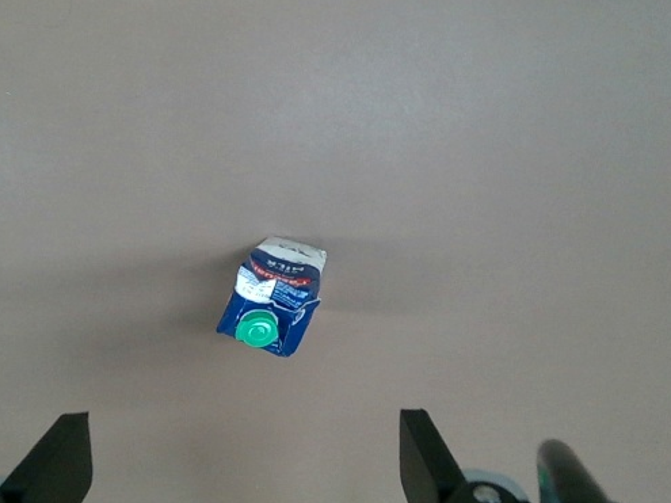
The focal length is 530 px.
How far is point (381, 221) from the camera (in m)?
0.622
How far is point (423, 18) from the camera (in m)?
0.590
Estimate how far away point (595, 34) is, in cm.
58.7
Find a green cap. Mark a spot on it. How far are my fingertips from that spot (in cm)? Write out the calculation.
Where the fingertips would meet: at (245, 419), depth ≈ 16.4 cm
Green cap: at (256, 328), depth ≈ 43.3 cm
Ahead = object depth − fingertip depth = 43.3 − 16.4 = 26.9 cm
Right of the fingertips ≈ -0.8 cm
Down from the fingertips ≈ 2.3 cm
Straight-line distance = √(ahead² + right² + down²) = √(26.9² + (-0.8)² + 2.3²) = 27.0 cm
